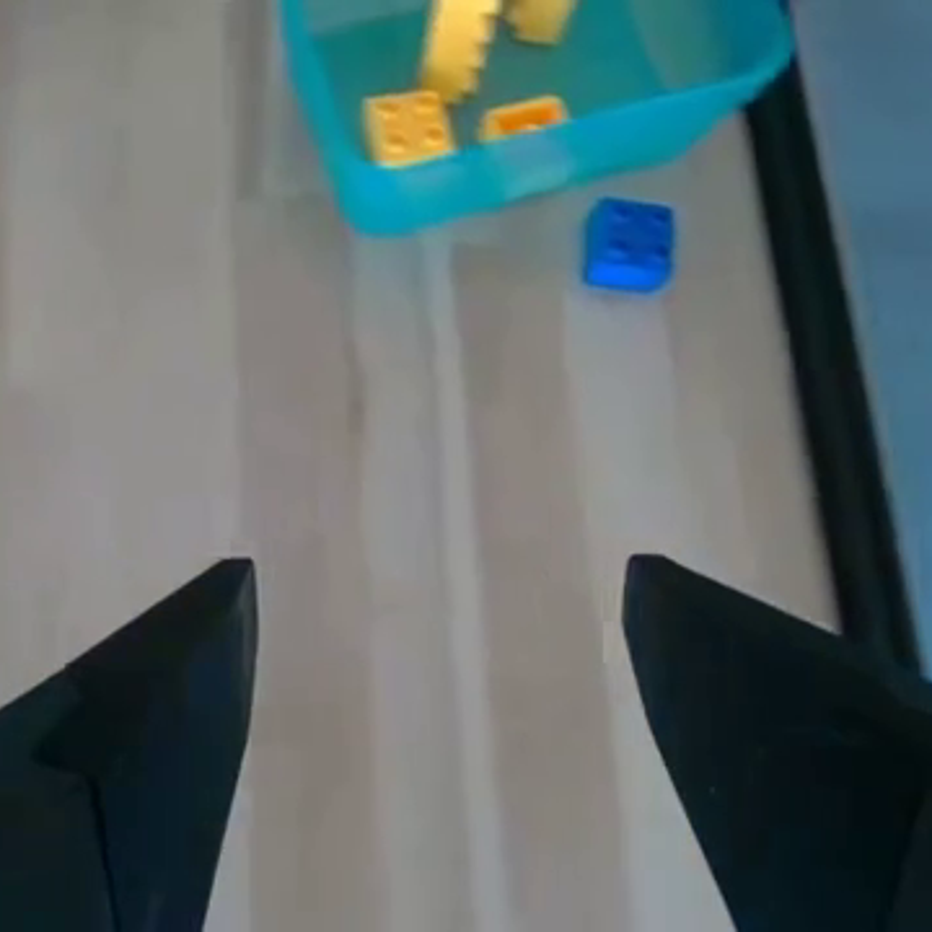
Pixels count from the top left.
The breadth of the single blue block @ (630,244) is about 4 centimetres.
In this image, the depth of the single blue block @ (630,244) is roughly 35 centimetres.
